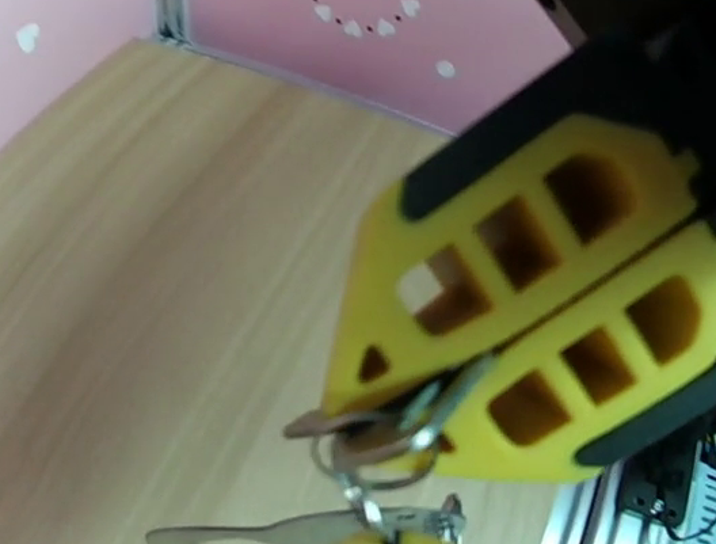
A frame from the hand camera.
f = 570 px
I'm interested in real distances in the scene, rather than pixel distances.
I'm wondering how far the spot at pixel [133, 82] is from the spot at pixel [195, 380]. About 437 millimetres.
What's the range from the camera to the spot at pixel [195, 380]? 441 millimetres.
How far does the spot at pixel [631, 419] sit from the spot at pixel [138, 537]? It's about 392 millimetres.
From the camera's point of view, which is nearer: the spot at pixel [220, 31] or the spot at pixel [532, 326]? The spot at pixel [532, 326] is closest.
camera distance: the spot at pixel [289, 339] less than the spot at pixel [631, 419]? no
